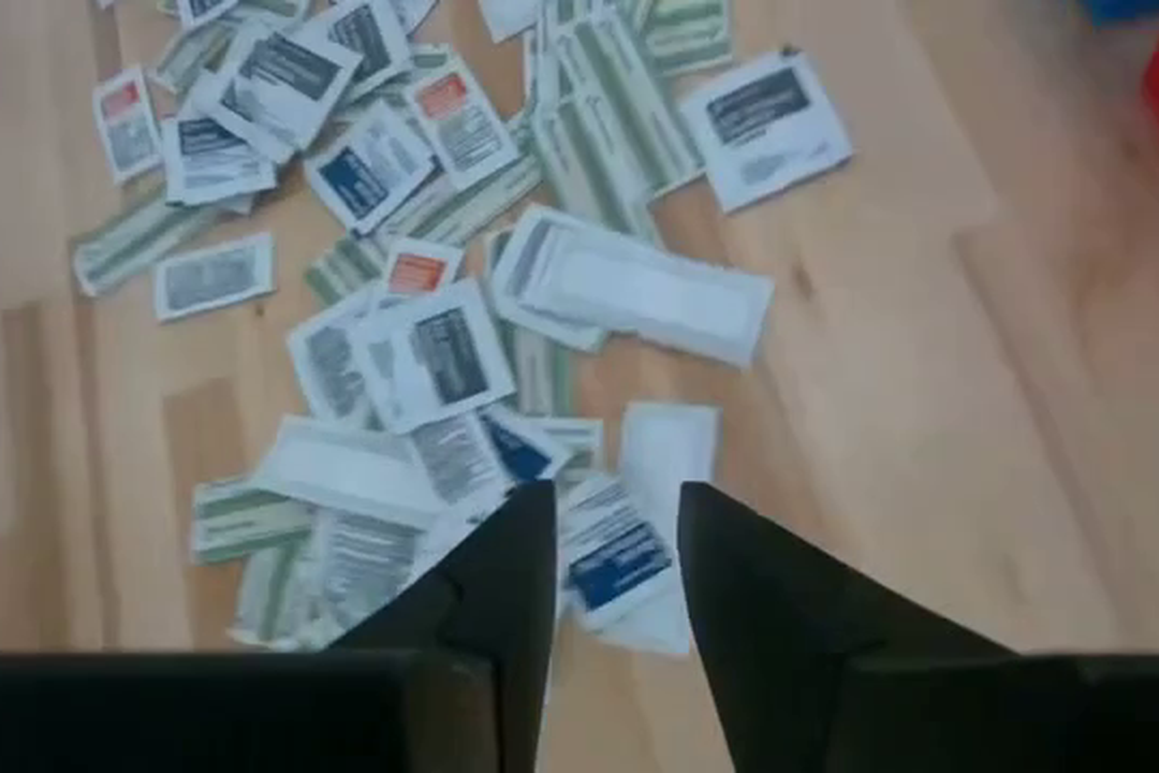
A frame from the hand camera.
the green-striped packet at pixel 247,518 - width: 32 millimeters
the white packet at pixel 426,344 width across: 56 millimeters
